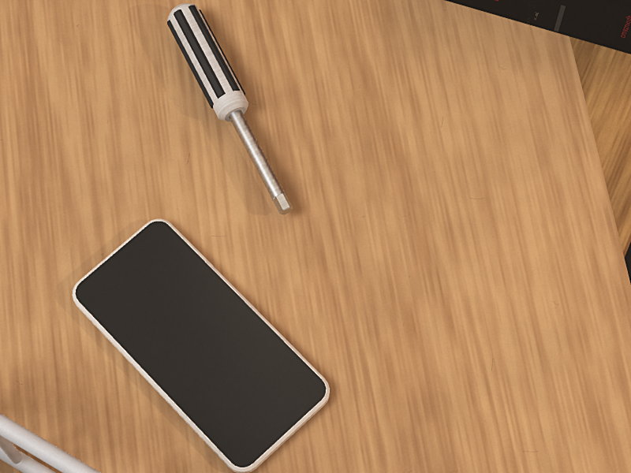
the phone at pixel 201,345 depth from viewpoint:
0.842 metres
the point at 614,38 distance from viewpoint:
0.908 metres
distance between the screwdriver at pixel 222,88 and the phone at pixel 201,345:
0.156 metres
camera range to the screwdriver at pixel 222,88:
0.888 metres
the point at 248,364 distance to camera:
0.838 metres
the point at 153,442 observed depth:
0.830 metres
